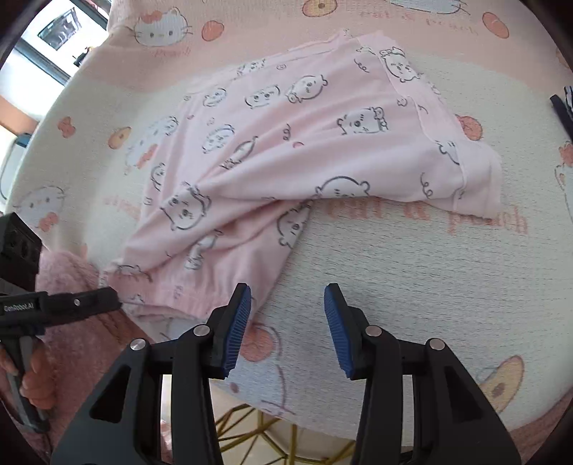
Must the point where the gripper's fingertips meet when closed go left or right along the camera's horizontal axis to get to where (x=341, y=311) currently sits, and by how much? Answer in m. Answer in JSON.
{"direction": "right", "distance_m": 0.023}

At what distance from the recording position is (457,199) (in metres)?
0.106

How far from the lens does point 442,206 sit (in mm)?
113

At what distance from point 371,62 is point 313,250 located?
6.95 inches

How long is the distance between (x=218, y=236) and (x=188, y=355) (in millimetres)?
86

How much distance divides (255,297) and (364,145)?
11.5 cm

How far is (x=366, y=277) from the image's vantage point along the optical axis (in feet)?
0.399

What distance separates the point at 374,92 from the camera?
136 mm

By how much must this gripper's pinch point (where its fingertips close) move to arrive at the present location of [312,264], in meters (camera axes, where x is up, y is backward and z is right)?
(0.020, -0.006, 0.015)

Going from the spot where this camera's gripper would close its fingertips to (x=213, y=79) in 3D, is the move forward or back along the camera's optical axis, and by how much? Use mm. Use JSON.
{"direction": "forward", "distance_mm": 103}

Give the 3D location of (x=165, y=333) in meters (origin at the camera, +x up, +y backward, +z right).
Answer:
(-0.080, -0.152, -0.100)

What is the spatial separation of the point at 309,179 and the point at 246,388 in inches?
5.67

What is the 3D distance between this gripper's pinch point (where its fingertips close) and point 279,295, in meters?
0.009

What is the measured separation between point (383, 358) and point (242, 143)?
0.166 metres

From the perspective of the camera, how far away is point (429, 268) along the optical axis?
0.109 metres

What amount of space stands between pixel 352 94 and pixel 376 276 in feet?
0.450

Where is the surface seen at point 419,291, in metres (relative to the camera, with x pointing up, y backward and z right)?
(-0.031, -0.108, 0.077)

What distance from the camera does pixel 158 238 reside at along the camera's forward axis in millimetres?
138

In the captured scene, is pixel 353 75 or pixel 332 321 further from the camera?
pixel 353 75

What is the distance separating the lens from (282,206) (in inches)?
5.43

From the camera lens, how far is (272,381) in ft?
0.399

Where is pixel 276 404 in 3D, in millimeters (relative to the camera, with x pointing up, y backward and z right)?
(-109, -115, -6)

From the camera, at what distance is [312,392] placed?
11.2 centimetres

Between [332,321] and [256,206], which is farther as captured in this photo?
[256,206]
